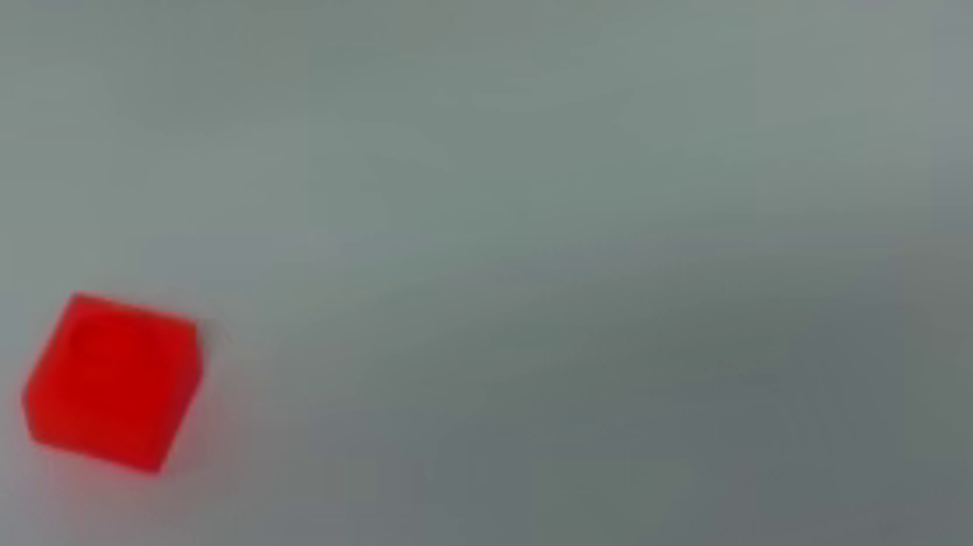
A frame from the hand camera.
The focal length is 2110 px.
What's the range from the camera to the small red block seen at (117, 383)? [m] 0.234
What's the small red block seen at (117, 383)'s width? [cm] 1.8
